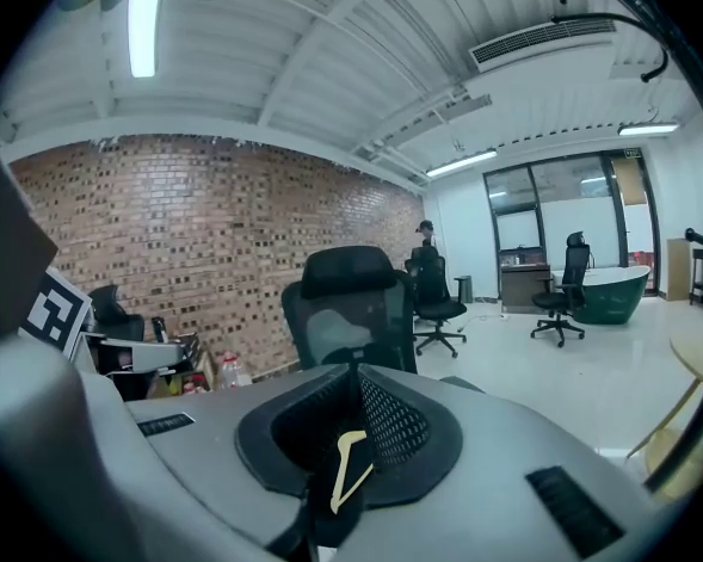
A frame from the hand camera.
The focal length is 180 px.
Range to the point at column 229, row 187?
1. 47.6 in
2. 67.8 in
2
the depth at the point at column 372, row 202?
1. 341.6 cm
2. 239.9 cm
1
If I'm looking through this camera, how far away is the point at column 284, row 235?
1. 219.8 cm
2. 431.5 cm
1
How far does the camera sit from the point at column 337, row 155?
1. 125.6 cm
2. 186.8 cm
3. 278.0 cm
3
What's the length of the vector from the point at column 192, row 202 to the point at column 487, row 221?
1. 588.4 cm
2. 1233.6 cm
1
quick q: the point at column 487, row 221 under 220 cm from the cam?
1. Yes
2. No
2
